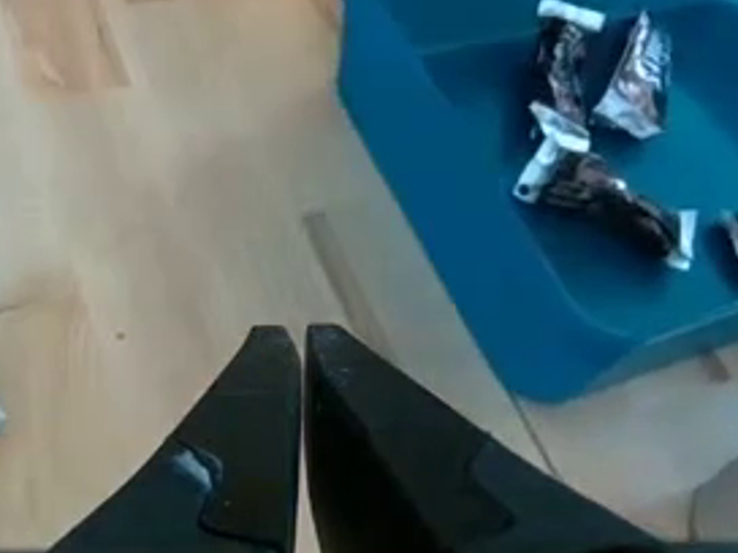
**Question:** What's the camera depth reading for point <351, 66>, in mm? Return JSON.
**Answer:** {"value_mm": 357}

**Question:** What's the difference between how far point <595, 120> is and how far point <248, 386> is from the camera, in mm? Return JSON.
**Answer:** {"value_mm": 309}

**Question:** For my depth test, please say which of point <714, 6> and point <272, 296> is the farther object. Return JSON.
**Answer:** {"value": "point <714, 6>"}

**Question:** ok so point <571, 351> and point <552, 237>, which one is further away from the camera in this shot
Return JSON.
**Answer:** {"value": "point <552, 237>"}

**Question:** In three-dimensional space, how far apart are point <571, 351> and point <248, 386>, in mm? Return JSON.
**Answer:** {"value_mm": 209}

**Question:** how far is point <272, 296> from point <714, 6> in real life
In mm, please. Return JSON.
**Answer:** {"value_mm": 297}

